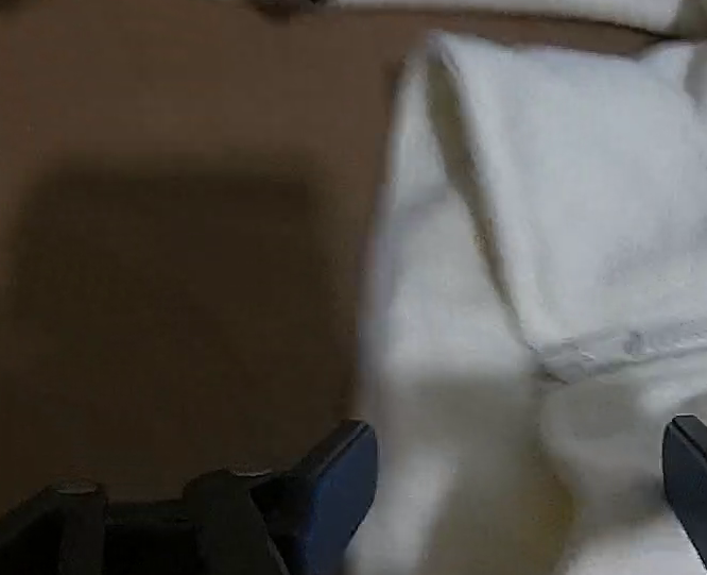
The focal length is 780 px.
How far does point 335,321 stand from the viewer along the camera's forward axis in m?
0.214

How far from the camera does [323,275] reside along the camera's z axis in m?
0.222

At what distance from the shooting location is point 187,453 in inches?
7.47

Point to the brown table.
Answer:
[29, 265]

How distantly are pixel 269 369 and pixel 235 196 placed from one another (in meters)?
0.059

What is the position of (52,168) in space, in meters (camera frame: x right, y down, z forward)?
(-0.095, -0.036, 0.238)

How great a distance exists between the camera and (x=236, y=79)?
0.873 feet

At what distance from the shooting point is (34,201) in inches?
9.09

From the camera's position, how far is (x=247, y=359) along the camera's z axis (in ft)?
0.674

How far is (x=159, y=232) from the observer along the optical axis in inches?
8.94

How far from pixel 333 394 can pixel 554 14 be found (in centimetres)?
18.3

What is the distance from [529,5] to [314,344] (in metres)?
0.168

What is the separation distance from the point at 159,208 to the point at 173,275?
0.025 meters

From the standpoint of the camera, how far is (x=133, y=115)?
0.253m

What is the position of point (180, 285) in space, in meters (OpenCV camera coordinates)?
(-0.048, 0.000, 0.218)
